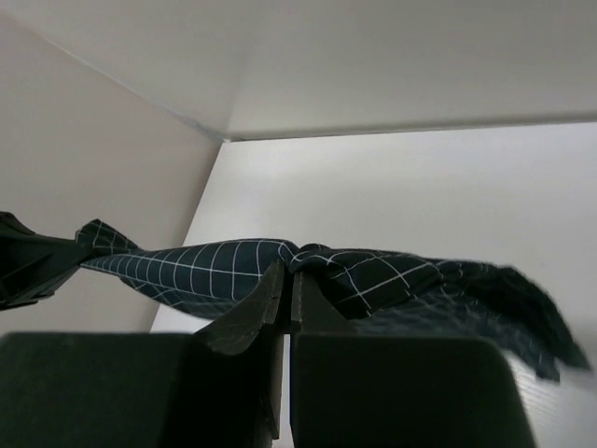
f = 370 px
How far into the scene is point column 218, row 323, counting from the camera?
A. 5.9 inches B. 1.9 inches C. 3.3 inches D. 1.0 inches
C
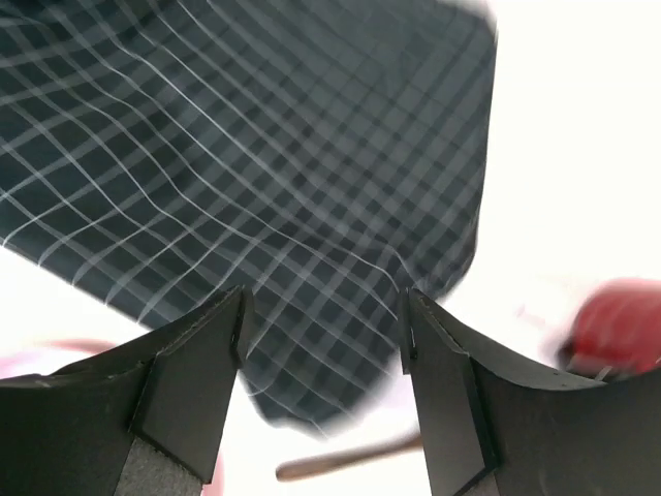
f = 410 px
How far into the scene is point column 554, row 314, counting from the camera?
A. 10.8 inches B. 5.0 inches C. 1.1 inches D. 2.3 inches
A
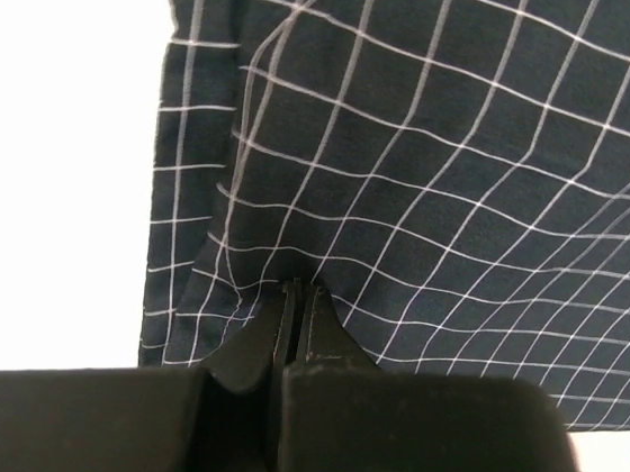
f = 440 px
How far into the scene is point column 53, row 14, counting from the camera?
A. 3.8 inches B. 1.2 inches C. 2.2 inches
A
